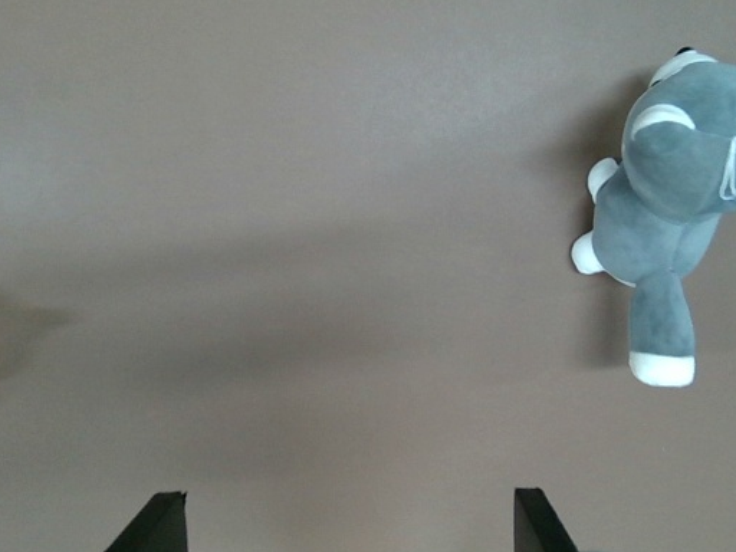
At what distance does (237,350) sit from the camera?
0.585 metres

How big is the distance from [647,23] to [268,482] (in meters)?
0.601

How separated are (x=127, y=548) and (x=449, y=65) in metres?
0.493

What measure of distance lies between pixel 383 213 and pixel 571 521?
0.410m

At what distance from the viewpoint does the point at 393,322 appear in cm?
57.4

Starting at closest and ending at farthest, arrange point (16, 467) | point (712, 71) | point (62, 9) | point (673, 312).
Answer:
point (712, 71), point (673, 312), point (62, 9), point (16, 467)

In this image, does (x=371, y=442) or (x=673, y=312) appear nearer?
(x=673, y=312)

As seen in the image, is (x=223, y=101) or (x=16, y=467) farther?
(x=16, y=467)

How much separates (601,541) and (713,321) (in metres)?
0.281

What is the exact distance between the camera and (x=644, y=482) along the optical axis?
602mm

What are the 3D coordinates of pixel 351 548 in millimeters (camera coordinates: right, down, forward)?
(-19, 315, 631)

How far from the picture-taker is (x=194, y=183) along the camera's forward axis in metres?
0.551

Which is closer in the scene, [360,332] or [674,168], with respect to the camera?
[674,168]

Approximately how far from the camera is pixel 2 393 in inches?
23.75

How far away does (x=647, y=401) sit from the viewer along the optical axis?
582mm

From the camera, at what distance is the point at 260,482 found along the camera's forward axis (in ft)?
2.022

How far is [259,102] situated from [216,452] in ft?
1.217

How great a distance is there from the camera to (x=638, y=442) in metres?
0.593

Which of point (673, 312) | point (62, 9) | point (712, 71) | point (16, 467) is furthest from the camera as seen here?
point (16, 467)

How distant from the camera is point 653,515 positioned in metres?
0.611

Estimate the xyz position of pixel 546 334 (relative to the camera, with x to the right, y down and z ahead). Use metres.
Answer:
(0.186, 0.061, 0.571)

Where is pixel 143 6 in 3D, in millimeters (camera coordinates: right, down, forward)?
(-205, -246, 521)

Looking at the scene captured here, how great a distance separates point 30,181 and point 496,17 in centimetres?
47.3
